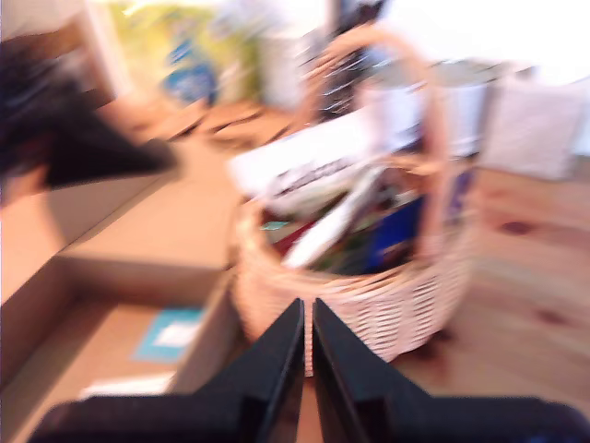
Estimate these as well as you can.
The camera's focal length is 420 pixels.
does the blue bag at (406,231) sit further than 9.6 inches away from the lens Yes.
What's the depth to pixel (473,365) in inches? About 14.5 inches.
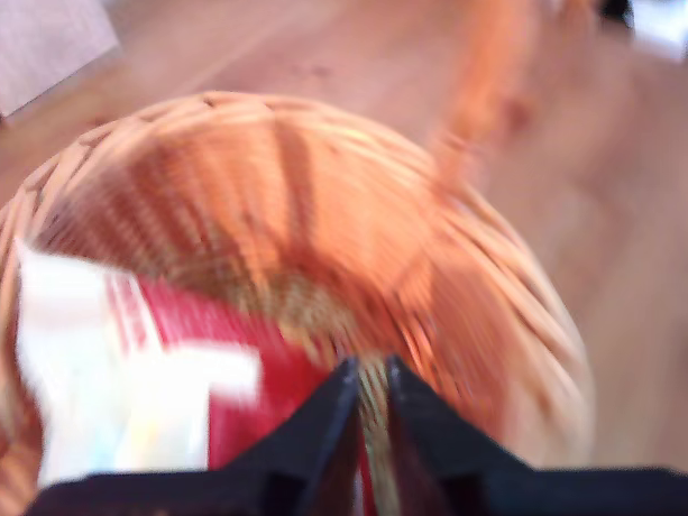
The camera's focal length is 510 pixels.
does pixel (599,88) sit further than 11 inches away from the lens Yes.
What's the depth to pixel (317,144) in inches? About 8.8 inches.
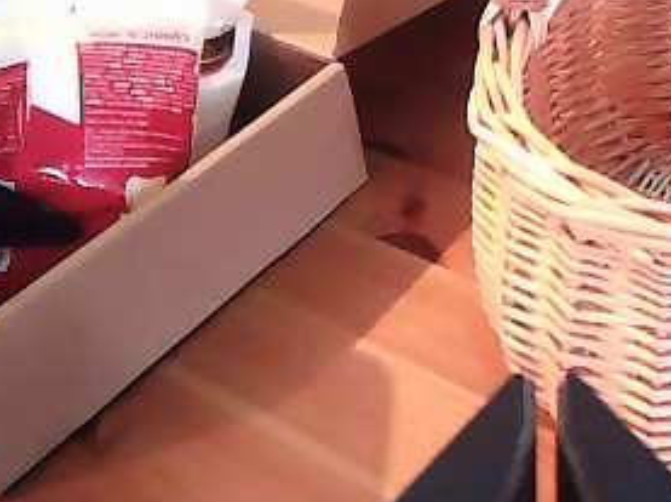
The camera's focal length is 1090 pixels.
does pixel (388,158) sit further than 50 inches away from the lens No.
What's the depth to pixel (207,348) in inches? About 17.9 inches.
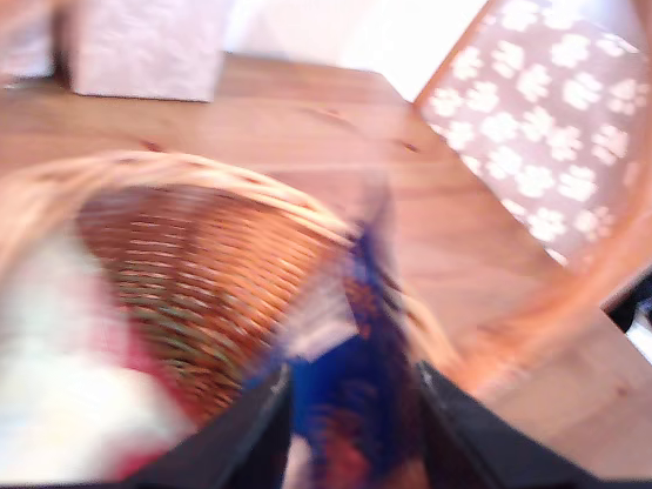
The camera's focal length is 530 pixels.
does pixel (486,104) sit further than 10 inches away from the lens Yes.
What's the depth to pixel (599,79) in inches? About 19.2 inches.
